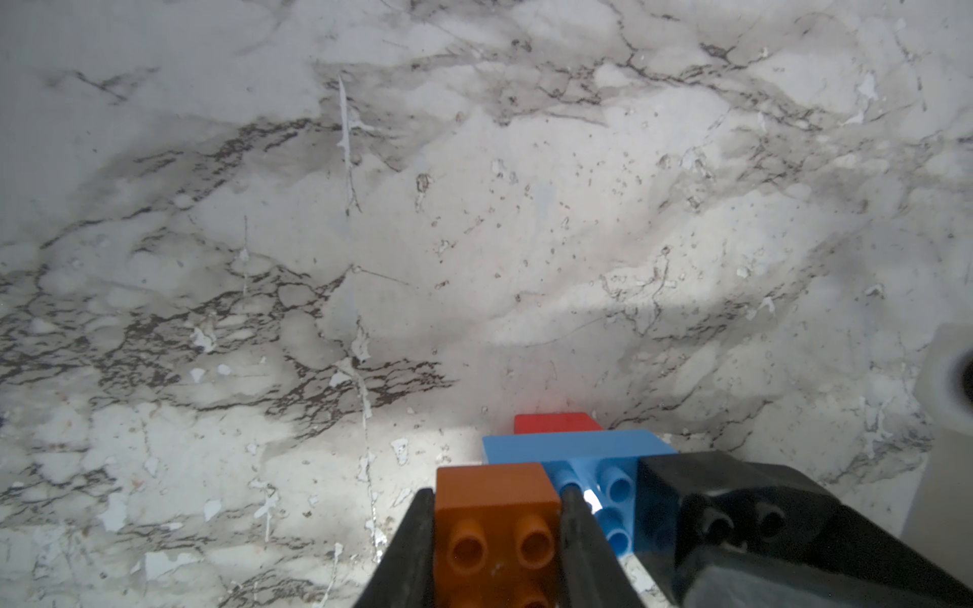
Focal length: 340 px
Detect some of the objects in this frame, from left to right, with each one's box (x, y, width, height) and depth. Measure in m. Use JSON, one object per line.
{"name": "blue toy brick", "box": [483, 429, 193, 127], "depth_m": 0.110}
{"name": "red toy brick", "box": [514, 412, 90, 23], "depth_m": 0.137}

